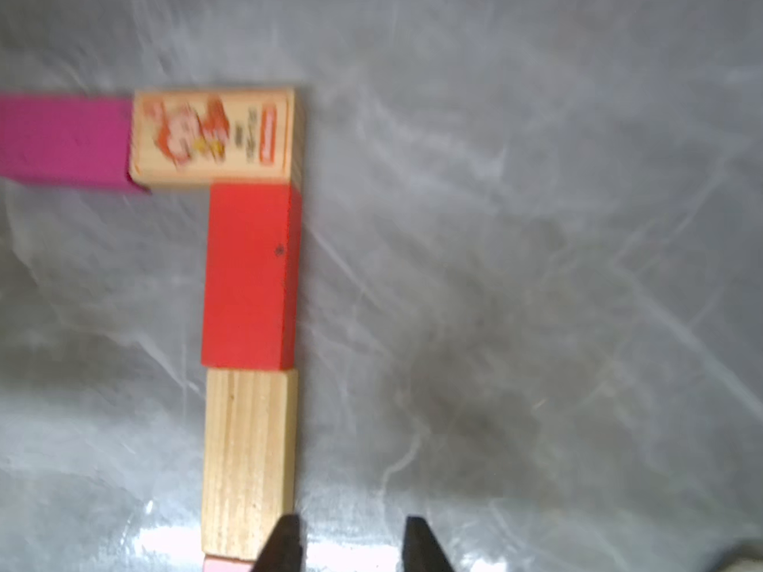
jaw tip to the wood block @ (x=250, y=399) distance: 5.7 cm
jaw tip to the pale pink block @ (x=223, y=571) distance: 6.5 cm
